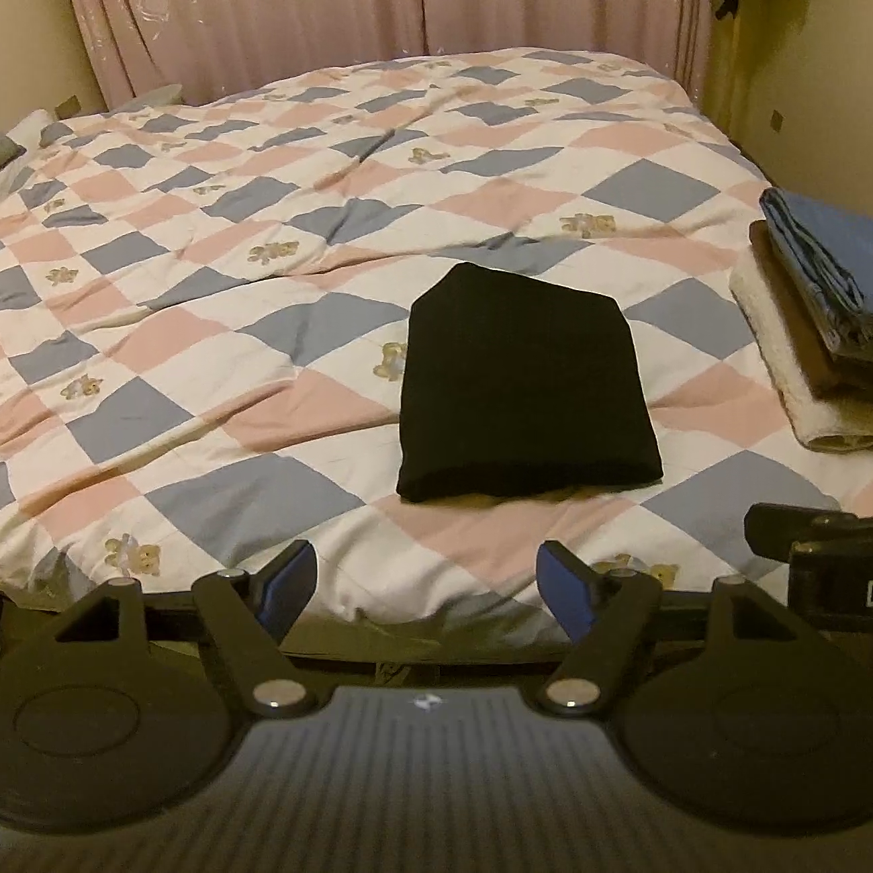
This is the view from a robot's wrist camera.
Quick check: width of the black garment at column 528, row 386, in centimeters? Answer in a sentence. The estimated width of the black garment at column 528, row 386 is 23.5 cm.
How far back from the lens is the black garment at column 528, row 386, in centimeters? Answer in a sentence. Seen from the camera, the black garment at column 528, row 386 lies at a depth of 45.6 cm.
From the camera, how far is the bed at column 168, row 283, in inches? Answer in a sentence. The camera sees the bed at column 168, row 283 at a depth of 28.1 in.
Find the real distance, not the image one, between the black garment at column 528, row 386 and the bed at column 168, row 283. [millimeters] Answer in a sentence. Taking depth into account, the black garment at column 528, row 386 and the bed at column 168, row 283 are 611 mm apart.
